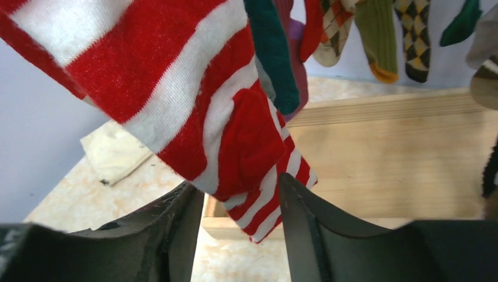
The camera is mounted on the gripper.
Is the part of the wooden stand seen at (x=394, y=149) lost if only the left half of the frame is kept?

yes

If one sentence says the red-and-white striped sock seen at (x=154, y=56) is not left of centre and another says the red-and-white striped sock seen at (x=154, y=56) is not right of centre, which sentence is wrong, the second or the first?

the first

